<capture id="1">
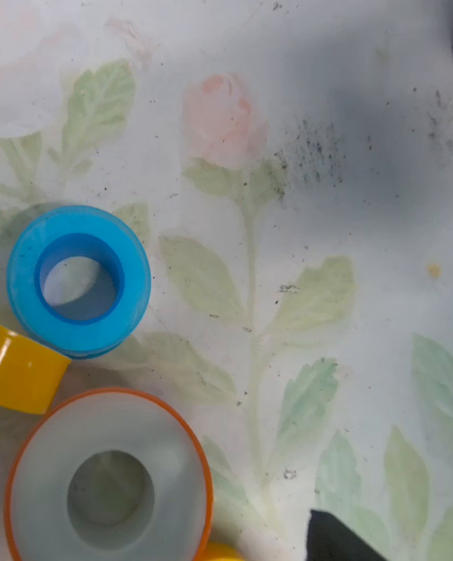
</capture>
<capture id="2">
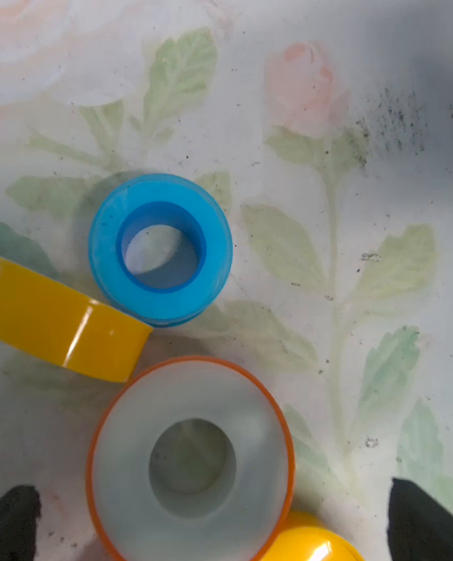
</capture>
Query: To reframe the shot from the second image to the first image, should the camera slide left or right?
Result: right
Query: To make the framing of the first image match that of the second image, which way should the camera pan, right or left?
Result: left
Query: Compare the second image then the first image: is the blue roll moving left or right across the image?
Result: left
